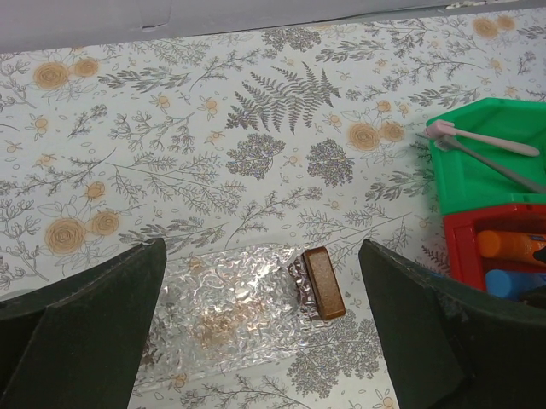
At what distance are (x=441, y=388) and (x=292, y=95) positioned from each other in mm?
393

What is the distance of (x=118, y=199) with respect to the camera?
362 mm

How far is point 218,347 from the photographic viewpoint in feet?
1.074

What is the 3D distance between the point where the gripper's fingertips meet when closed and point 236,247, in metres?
0.214

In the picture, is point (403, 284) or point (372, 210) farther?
point (372, 210)

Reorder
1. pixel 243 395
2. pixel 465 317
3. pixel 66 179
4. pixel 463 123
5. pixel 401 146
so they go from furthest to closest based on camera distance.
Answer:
pixel 401 146, pixel 463 123, pixel 66 179, pixel 243 395, pixel 465 317

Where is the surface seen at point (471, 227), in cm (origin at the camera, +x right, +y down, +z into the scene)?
(21.2, 2.1, 34.2)

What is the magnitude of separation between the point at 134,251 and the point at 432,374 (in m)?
0.105

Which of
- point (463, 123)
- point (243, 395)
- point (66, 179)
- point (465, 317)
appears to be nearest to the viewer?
point (465, 317)

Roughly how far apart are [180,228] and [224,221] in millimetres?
48

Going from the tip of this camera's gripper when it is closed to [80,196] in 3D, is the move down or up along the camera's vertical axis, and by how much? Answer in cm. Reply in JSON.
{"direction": "up", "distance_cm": 3.0}

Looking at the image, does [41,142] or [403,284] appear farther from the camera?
[41,142]

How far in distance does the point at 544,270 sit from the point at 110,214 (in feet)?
1.560

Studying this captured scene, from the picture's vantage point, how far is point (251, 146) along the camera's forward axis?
39.8cm

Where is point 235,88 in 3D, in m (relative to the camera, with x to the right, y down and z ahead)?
(-0.038, -0.151, 0.421)

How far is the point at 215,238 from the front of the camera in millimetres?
360

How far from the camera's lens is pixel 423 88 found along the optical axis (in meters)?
0.454

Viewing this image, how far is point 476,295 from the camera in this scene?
8.7 centimetres

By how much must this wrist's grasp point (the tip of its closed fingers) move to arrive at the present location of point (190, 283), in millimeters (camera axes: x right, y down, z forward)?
(-76, 60, 193)

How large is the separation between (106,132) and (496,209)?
1.400 ft

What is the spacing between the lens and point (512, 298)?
1.031 feet

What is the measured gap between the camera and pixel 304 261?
11.31 inches

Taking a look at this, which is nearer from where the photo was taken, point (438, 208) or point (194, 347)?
point (194, 347)

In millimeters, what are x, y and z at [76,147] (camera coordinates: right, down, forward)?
(-214, -67, 375)

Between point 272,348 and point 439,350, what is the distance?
0.894 feet

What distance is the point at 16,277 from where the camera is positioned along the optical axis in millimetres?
327

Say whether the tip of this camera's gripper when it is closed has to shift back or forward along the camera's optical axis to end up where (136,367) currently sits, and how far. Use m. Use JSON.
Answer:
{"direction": "back", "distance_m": 0.031}
